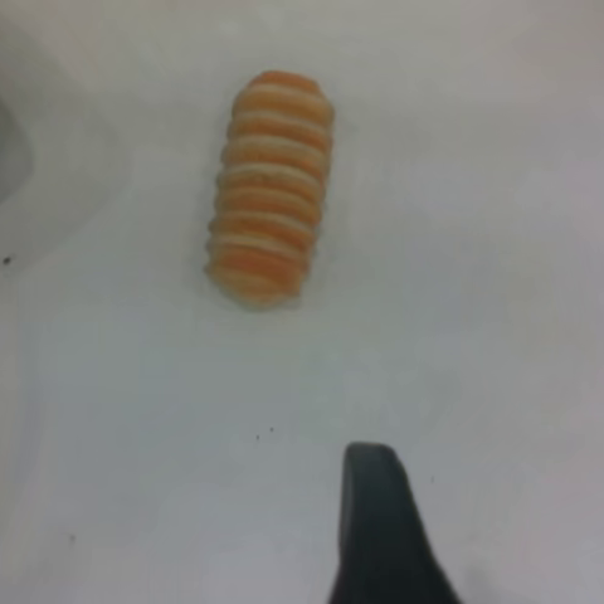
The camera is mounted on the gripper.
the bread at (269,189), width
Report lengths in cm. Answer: 6.2 cm
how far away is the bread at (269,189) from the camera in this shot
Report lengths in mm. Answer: 424 mm
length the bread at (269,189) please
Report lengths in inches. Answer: 5.7 in
